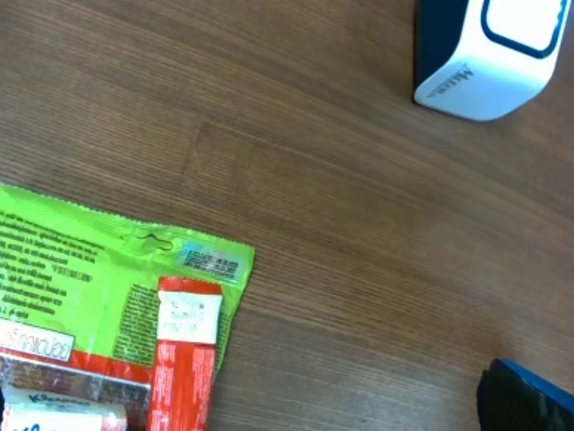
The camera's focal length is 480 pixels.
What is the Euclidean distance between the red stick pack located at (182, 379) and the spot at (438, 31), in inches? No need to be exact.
11 in

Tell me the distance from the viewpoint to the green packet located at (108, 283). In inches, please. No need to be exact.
9 in

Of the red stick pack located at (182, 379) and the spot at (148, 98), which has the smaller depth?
the red stick pack located at (182, 379)

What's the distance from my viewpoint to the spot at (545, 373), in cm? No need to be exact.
39 cm

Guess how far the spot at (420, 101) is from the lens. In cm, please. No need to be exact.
38 cm

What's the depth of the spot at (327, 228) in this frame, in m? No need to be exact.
0.32 m

